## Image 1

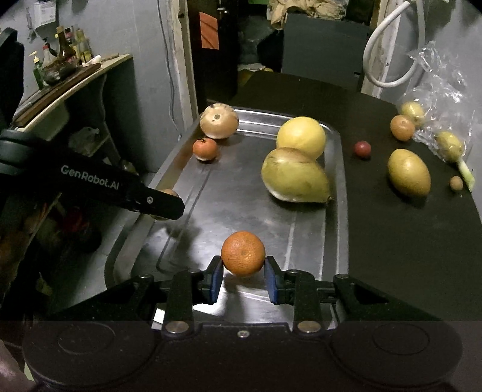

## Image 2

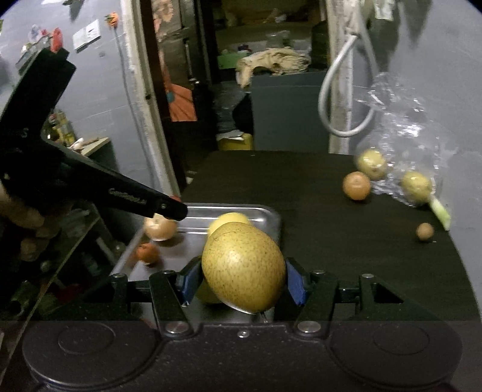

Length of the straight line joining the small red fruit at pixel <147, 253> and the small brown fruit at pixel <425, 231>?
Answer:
38.5 centimetres
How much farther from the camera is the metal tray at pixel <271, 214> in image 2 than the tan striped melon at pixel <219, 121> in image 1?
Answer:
4.9 centimetres
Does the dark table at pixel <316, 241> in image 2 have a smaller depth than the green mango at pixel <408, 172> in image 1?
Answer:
no
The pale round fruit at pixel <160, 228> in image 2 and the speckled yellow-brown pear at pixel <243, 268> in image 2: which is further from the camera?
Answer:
the pale round fruit
